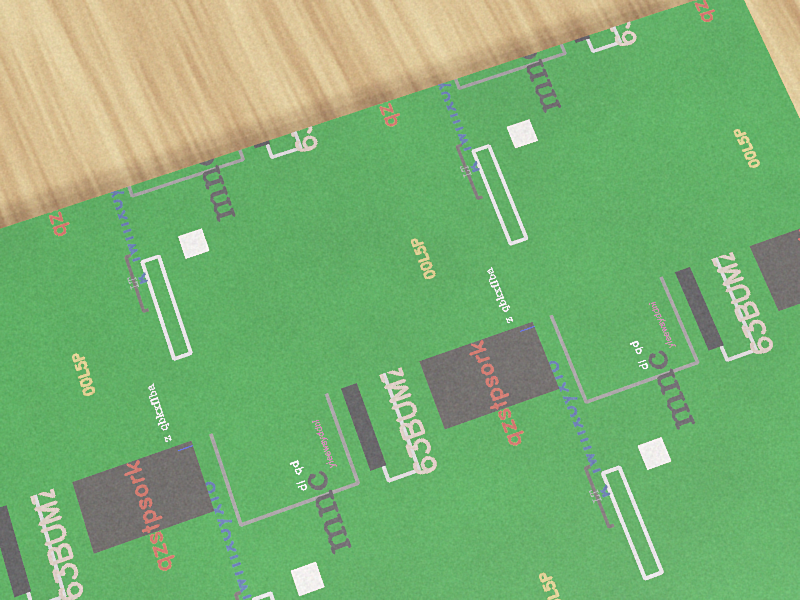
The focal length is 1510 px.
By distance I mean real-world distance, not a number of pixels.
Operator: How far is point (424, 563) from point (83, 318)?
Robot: 107 mm
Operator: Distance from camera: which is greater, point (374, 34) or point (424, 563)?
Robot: point (374, 34)
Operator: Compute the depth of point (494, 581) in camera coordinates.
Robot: 367 mm
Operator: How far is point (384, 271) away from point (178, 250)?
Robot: 54 mm
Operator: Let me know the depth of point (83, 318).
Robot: 386 mm
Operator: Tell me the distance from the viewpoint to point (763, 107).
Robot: 404 mm
